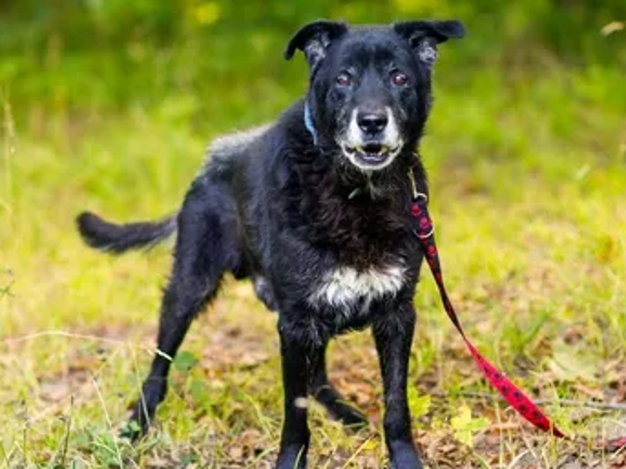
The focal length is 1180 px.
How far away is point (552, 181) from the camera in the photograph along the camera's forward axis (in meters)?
7.83

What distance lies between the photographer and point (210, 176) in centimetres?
503

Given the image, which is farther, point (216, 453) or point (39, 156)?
point (39, 156)

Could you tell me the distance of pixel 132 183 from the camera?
8388 mm

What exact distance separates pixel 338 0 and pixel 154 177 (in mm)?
4832

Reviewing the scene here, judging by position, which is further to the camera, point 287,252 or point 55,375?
point 55,375

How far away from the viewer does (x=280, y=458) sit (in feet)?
14.2

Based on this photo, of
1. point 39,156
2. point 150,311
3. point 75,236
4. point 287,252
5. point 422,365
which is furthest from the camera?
point 39,156

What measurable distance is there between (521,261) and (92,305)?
2.26 meters

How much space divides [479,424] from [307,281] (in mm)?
797

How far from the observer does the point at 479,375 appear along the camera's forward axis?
5073 mm

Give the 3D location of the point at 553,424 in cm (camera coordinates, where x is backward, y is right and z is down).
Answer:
(-442, 91, 71)

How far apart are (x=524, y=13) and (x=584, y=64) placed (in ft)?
4.16

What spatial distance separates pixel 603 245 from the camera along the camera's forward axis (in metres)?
5.94

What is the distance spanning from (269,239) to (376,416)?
103 centimetres

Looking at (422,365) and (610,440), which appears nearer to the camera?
(610,440)

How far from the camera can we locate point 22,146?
9.22 metres

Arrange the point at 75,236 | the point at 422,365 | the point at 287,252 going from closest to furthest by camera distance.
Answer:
the point at 287,252, the point at 422,365, the point at 75,236

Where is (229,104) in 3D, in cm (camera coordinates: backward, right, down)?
(-987, -70, -108)

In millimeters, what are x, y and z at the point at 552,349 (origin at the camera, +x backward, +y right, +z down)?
(-5142, 1047, 504)

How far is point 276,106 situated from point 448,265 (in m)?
3.90

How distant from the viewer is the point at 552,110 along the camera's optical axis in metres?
9.26

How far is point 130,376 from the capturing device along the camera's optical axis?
516cm
